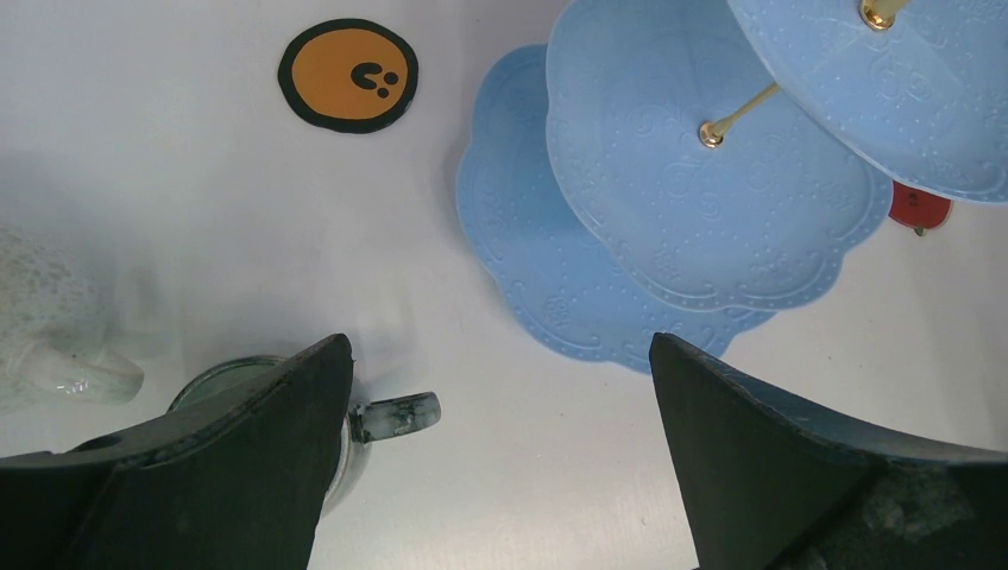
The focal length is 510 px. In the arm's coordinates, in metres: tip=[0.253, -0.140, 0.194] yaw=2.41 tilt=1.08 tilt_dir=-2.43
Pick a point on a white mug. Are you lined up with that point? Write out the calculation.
White mug: at (57, 359)
Where the gripper would land, going straight down: (438, 365)
Gap right in the image ~ -0.171 m
Gap up in the image ~ 0.000 m
Image right, in the arm's axes = (cos(yaw), sin(yaw)) = (cos(2.41), sin(2.41)) = (-0.744, 0.668)
Image up, in the arm's axes = (-sin(yaw), cos(yaw)) = (-0.668, -0.744)
Move = gap right * image right + gap up * image up = -0.171 * (-0.744, 0.668) + 0.000 * (-0.668, -0.744) = (0.127, -0.114) m
Goal = tip + move = (0.253, -0.140) + (0.127, -0.114) = (0.380, -0.254) m
Distance to move = sqrt(0.127**2 + (-0.114)**2) = 0.171 m
Lined up (within 0.02 m)? 0.171 >= 0.02, so no
